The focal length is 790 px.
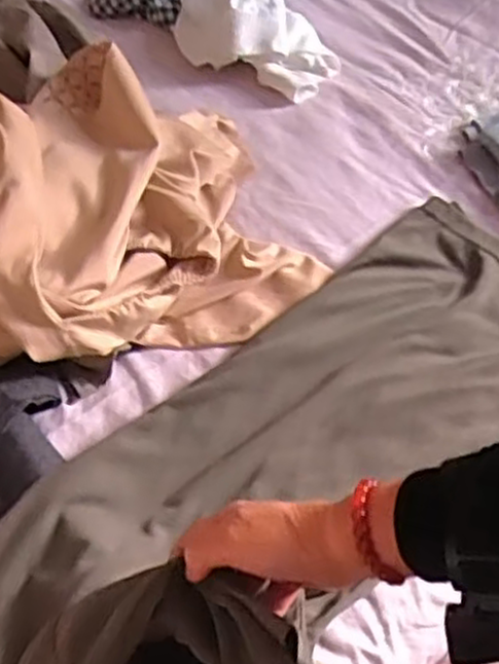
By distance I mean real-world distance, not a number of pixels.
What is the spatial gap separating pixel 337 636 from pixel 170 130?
50.8cm

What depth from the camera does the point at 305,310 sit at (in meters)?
0.73

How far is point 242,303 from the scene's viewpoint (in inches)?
29.26

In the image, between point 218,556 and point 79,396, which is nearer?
point 218,556

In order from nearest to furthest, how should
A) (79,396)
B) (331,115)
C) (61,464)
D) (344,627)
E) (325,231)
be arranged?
(344,627), (61,464), (79,396), (325,231), (331,115)

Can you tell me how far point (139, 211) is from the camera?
0.75 m

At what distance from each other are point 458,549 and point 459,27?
806 mm

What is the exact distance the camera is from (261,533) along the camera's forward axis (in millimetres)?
433

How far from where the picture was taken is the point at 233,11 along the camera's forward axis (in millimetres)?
935

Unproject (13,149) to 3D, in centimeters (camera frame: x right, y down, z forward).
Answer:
(-20.0, -15.5, 68.5)

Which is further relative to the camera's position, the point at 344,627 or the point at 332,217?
the point at 332,217

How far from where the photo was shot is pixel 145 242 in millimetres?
741

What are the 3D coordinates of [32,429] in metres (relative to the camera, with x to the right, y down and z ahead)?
(-0.181, 0.081, 0.664)

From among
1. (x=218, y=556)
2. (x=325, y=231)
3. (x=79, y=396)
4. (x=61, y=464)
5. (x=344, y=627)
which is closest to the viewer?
(x=218, y=556)

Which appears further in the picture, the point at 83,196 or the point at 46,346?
the point at 83,196

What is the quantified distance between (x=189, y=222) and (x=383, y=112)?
307 millimetres

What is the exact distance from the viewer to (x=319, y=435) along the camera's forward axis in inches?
26.18

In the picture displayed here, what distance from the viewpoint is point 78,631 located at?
466 millimetres

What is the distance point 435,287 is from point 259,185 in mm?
215

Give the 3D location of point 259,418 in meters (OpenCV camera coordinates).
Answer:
(0.009, 0.075, 0.678)

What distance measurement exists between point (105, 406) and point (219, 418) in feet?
0.34

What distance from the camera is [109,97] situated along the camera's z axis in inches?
30.46

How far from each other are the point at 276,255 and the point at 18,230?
0.24 metres
